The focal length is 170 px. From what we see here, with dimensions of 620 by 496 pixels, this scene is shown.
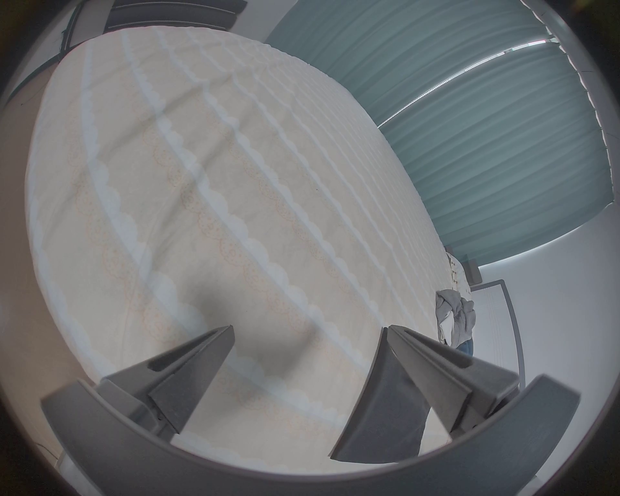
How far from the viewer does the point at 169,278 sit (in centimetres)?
9.3

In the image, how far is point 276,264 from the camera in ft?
0.510

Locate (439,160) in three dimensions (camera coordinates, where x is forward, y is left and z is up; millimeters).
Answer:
(1087, -1100, 744)

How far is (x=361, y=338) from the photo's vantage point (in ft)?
0.650

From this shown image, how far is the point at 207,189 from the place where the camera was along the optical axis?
0.131m

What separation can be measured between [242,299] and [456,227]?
1888 mm

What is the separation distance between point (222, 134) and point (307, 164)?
5.06 inches

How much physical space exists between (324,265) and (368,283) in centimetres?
9.3

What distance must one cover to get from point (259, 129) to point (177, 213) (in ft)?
0.548

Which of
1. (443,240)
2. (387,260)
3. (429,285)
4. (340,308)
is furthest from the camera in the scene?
(443,240)

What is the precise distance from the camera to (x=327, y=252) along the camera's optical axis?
207mm

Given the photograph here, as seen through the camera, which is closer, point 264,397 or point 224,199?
point 264,397

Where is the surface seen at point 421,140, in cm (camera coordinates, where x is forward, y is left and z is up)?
(108.7, -93.7, 89.9)

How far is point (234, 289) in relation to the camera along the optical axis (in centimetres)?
12.3

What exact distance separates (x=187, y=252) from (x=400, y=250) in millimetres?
417

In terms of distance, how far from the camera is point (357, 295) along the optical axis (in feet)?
0.720

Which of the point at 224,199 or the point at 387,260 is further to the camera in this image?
the point at 387,260

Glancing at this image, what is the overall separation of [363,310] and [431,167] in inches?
61.50

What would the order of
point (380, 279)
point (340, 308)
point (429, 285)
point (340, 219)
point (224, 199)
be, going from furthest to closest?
point (429, 285), point (380, 279), point (340, 219), point (340, 308), point (224, 199)

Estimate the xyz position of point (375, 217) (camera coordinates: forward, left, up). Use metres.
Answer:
(0.337, -0.140, 0.065)

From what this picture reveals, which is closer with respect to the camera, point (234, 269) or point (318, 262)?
point (234, 269)

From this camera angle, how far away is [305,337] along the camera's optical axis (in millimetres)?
149

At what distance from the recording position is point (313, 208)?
0.707 ft
